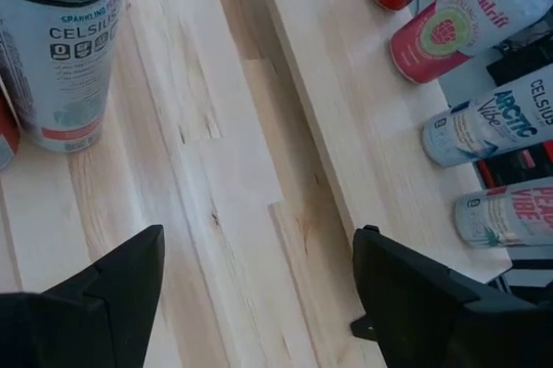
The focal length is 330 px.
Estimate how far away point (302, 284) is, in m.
0.30
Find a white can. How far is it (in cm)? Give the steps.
Pixel: (503, 122)
Opposite edges: (483, 95), (508, 151)
Apparent size = sqrt((508 - 483)**2 + (151 - 95)**2) = 61 px
Actual size ~ 5.3 cm
Depth = focal length * actual size / apparent size = 330 * 5.3 / 61 = 28.7 cm
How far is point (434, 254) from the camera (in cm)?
30.9
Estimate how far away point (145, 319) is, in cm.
8.6
